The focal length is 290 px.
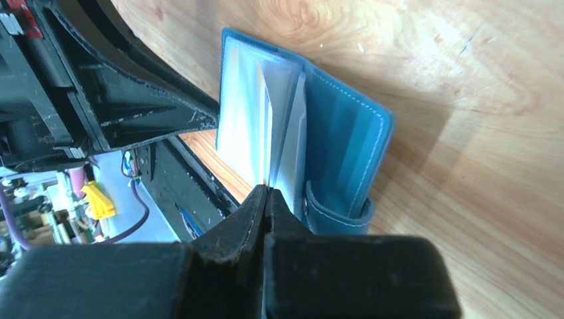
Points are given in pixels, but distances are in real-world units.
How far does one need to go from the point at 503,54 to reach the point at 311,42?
0.297 feet

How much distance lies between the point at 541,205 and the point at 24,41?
245 mm

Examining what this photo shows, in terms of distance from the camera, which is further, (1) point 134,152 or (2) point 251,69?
(1) point 134,152

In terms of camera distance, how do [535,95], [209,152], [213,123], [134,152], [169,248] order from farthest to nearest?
[134,152] → [209,152] → [213,123] → [535,95] → [169,248]

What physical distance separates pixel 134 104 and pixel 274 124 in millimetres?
109

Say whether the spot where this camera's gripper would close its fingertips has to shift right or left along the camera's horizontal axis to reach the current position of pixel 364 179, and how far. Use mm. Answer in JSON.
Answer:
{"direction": "right", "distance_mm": 47}

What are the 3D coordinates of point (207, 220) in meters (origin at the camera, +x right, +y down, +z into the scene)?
(-0.081, 0.070, 0.321)

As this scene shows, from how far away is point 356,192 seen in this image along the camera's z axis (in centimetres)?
14.1

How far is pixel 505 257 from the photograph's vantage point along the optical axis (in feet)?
0.379

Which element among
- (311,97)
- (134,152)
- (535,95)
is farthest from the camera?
(134,152)

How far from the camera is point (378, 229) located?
15.7 cm

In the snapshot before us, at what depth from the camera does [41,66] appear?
0.516 feet

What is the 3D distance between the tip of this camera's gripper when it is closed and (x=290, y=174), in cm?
1.6

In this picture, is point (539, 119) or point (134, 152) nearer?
point (539, 119)

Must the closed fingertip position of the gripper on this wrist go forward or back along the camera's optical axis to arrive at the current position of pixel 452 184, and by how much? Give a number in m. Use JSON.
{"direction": "back", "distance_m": 0.026}

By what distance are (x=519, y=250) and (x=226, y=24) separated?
0.711 feet

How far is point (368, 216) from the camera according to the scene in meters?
0.138

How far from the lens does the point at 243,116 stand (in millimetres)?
196

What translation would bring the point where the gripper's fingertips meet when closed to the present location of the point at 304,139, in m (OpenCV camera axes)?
(0.020, -0.028, 0.006)

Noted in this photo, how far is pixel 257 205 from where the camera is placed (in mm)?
112

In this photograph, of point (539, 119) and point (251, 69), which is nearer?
point (539, 119)

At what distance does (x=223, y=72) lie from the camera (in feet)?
0.669

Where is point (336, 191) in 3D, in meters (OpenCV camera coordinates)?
(0.030, 0.018, 0.151)

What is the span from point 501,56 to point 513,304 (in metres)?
0.100

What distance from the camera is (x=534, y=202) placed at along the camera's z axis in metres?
0.104

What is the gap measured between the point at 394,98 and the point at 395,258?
11.6 centimetres

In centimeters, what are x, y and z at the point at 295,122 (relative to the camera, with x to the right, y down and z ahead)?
(0.9, -1.9, 15.5)
